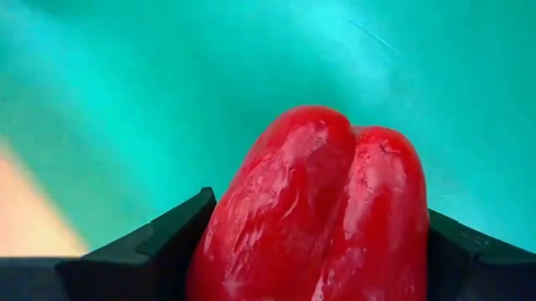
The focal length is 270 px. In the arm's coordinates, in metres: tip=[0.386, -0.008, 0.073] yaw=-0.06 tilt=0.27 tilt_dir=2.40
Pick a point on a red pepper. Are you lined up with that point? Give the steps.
Red pepper: at (315, 235)
Where the gripper would land: (295, 200)
Error right in the image ≈ 0.011 m
Error up in the image ≈ 0.006 m (as if seen from straight overhead; perspective puts the point's pixel below the landing spot)
Image right, in the arm's axes = (cos(yaw), sin(yaw)) = (cos(-0.06), sin(-0.06)) = (0.998, -0.060)
Image up, in the arm's axes = (-sin(yaw), cos(yaw)) = (0.060, 0.998)
Move = error right * image right + error up * image up = 0.011 * (0.998, -0.060) + 0.006 * (0.060, 0.998) = (0.011, 0.005) m
Goal = tip + move = (0.386, -0.008) + (0.011, 0.005) = (0.397, -0.003) m
Length of the move = sqrt(0.011^2 + 0.005^2) = 0.012 m
Lined up (within 0.02 m)? 0.012 < 0.02, so yes
